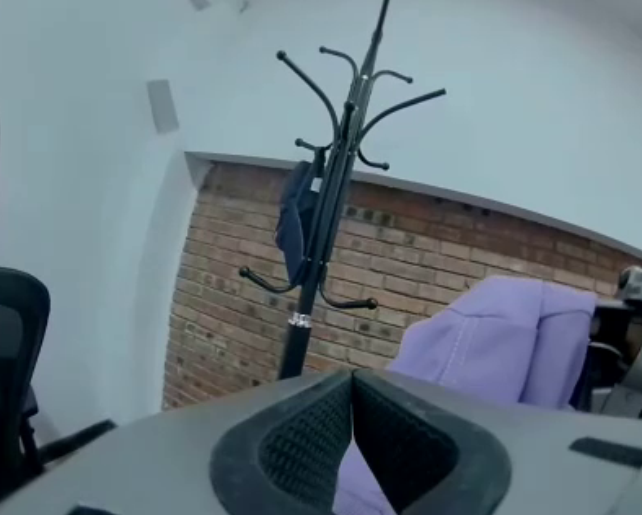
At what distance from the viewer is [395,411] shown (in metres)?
0.07

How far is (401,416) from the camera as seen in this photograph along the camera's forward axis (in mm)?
72

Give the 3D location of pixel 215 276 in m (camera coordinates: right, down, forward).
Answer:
(-0.449, 0.080, 1.016)

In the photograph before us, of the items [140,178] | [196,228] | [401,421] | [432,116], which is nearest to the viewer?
[401,421]

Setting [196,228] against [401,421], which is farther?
[196,228]

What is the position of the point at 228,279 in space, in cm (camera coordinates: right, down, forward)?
(-38.4, 9.2, 99.9)

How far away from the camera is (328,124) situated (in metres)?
0.80

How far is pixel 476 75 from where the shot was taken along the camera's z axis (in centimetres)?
70.3

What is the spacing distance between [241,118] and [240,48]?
1.502ft

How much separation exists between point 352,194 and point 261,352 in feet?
2.35

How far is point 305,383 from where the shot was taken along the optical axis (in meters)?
0.09

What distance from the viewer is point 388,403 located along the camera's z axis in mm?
79

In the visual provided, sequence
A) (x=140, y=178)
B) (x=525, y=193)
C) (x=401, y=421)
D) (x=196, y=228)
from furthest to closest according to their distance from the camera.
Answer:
(x=196, y=228) > (x=140, y=178) > (x=525, y=193) > (x=401, y=421)

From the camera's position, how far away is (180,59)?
0.85m

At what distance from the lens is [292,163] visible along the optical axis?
85.4 cm

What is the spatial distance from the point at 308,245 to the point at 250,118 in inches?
27.87

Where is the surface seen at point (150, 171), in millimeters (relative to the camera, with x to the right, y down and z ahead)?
(-718, -353, 902)

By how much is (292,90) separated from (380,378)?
1.04 meters

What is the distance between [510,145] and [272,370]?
1.21m

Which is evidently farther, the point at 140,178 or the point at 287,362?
the point at 140,178

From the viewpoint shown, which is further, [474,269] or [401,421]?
[474,269]

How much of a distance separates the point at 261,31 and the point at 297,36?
8.57 inches

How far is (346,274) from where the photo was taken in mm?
892
